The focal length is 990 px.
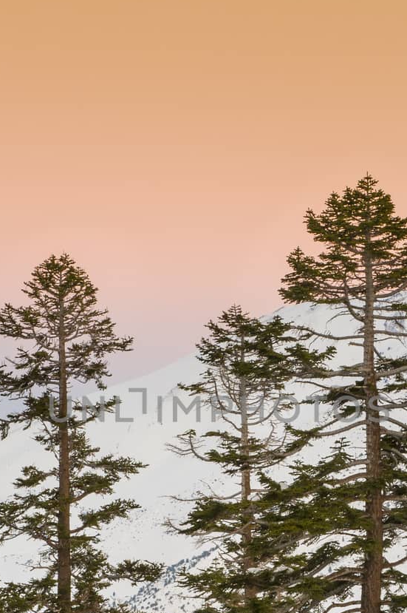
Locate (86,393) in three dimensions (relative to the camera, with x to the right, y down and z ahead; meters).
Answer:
(-3.14, 2.31, 26.40)

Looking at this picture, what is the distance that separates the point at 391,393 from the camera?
56.4 ft

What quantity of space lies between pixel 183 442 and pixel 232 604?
20.3 feet

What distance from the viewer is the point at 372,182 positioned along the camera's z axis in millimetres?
18419

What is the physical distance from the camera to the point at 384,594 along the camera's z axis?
718 inches

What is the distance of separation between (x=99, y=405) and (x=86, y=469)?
1.70 meters

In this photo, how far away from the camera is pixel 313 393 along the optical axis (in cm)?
1865

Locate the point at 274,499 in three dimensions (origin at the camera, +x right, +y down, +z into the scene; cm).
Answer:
(114, 310, 1572)

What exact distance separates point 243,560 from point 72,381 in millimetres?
6355

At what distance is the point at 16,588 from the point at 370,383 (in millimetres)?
10640

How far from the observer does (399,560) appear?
16625 millimetres

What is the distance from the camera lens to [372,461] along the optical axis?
17108mm

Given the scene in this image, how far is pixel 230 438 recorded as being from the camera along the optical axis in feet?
79.3

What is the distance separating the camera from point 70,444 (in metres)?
23.6

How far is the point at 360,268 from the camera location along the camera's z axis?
717 inches

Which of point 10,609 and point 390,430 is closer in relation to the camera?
point 390,430

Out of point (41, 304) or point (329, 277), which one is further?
point (41, 304)

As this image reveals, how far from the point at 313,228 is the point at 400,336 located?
2.57 metres

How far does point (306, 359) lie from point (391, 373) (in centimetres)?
155

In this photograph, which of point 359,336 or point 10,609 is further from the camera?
point 10,609

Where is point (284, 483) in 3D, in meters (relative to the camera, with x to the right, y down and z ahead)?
(1.51, 3.31, 18.35)
